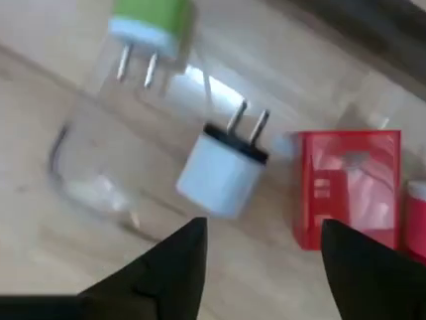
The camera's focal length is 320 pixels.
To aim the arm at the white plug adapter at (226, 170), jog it 1.5 centimetres left and 1.0 centimetres up.
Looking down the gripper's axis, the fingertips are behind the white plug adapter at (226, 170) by 3.4 centimetres.
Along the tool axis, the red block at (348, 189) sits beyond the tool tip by 3.7 centimetres.
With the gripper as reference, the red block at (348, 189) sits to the right.
